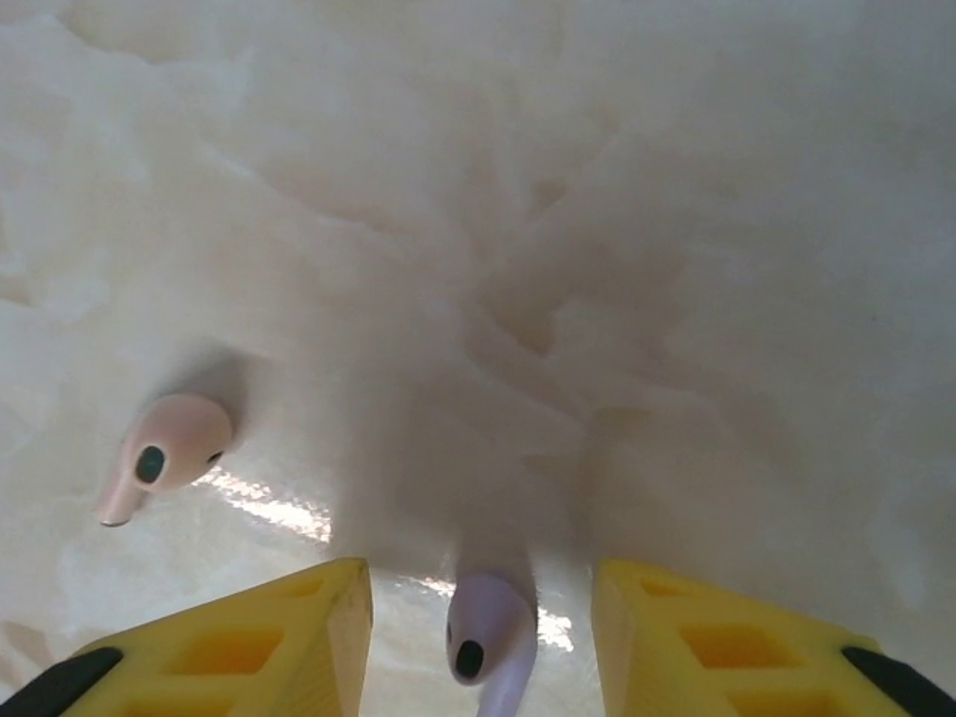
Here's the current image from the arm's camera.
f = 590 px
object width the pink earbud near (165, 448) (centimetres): 1.1
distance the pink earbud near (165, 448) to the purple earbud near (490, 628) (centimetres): 5.4
